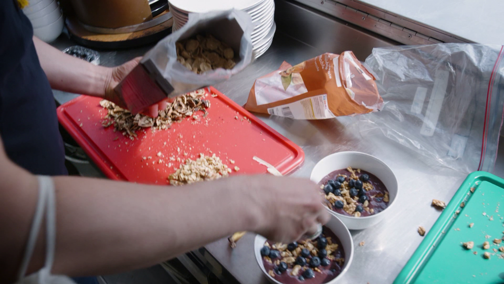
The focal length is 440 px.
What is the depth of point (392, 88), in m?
0.844
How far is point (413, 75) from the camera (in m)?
0.819
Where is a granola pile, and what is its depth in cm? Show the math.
Pixel: (158, 122)
Edges: (102, 124), (209, 103)
Span in the image = √((209 - 102)² + (124 - 103)²) = 109 px
Actual span ≈ 21.8 cm
Distance from the camera = focal length · actual span / span in the image = 440 · 21.8 / 109 = 88.0 cm
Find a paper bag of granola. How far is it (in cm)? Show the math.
Pixel: (316, 89)
Edges: (249, 94), (376, 84)
Span in the image = √((376 - 249)² + (94 - 84)²) = 127 px
Actual span ≈ 23.6 cm
Distance from the camera = focal length · actual span / span in the image = 440 · 23.6 / 127 = 81.8 cm
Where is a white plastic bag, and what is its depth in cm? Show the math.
Pixel: (201, 23)
Edges: (154, 75), (251, 22)
Span in the image = √((251 - 154)² + (75 - 22)²) = 111 px
Actual span ≈ 16.2 cm
Distance from the camera = focal length · actual span / span in the image = 440 · 16.2 / 111 = 64.2 cm
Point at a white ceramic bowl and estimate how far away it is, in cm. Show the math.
Pixel: (335, 229)
Edges: (255, 259), (352, 242)
Span in the image = √((352 - 255)² + (259 - 242)²) = 98 px
Actual span ≈ 14.1 cm
Distance from the camera = focal length · actual span / span in the image = 440 · 14.1 / 98 = 63.3 cm
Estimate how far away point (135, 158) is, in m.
0.813
